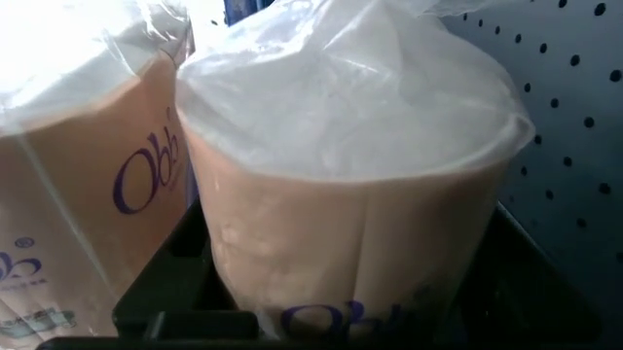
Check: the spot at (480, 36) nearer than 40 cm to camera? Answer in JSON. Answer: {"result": true}
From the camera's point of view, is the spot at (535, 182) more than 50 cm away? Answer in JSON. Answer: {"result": false}
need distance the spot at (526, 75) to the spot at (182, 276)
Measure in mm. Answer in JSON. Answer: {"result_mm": 299}
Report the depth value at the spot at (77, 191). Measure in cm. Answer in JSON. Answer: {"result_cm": 8.4}
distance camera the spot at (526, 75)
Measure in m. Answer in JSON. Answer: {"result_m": 0.261}
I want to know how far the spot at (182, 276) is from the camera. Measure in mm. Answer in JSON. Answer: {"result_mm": 76}
